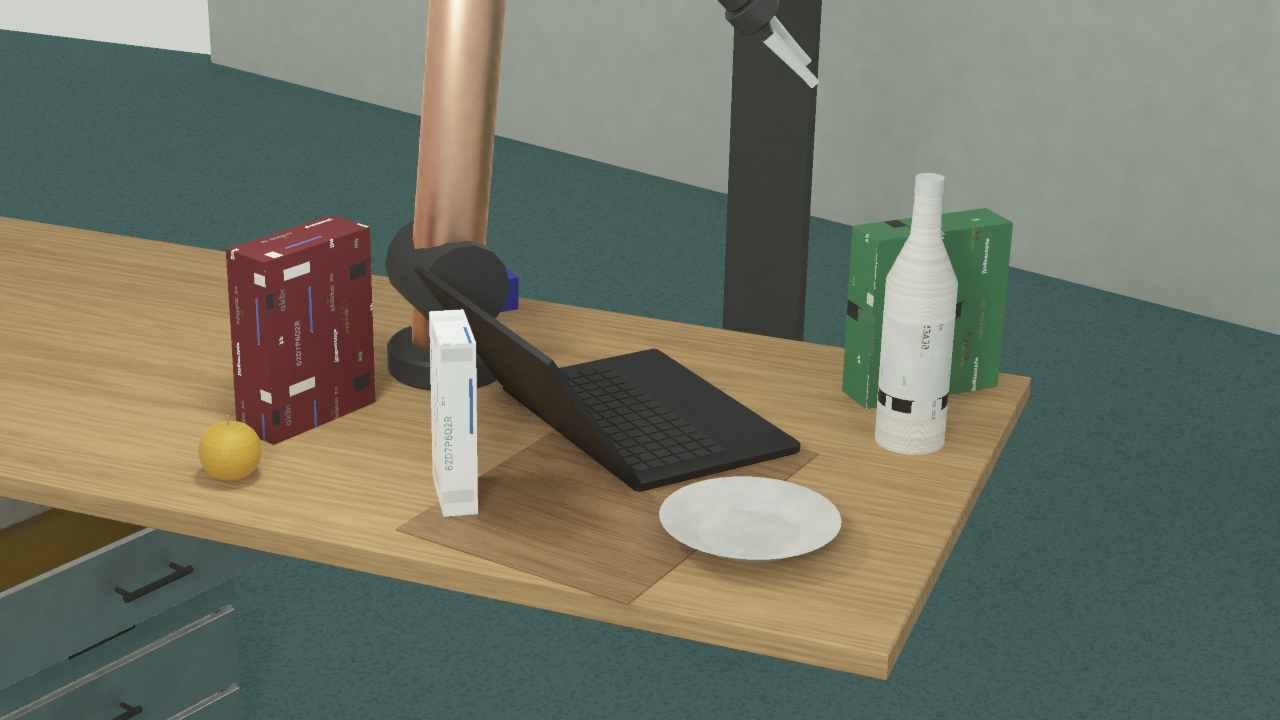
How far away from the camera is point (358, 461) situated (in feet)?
7.097

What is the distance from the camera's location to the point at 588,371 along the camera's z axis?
236.3 cm

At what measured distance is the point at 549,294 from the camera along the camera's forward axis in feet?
17.311

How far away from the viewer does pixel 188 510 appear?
2.050 metres

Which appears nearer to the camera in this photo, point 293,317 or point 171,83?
point 293,317

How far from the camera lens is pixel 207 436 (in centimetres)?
209.2

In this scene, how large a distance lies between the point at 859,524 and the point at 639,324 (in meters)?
0.577

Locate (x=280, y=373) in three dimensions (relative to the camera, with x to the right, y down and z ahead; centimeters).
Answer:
(-38.3, 1.4, 217.5)

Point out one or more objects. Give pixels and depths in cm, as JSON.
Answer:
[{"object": "box", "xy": [301, 327], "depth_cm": 218.2}]

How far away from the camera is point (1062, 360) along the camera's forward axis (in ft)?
16.190

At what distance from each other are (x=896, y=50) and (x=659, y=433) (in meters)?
3.550

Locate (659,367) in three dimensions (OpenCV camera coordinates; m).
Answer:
(0.023, 0.009, 2.381)

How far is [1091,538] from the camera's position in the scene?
4078 mm

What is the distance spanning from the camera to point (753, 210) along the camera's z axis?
11.435ft

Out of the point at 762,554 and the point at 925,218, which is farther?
the point at 925,218

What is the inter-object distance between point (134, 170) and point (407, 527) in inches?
173.73

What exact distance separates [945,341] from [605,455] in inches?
15.11

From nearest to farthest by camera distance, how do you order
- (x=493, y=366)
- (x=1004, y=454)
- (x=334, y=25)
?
1. (x=493, y=366)
2. (x=1004, y=454)
3. (x=334, y=25)
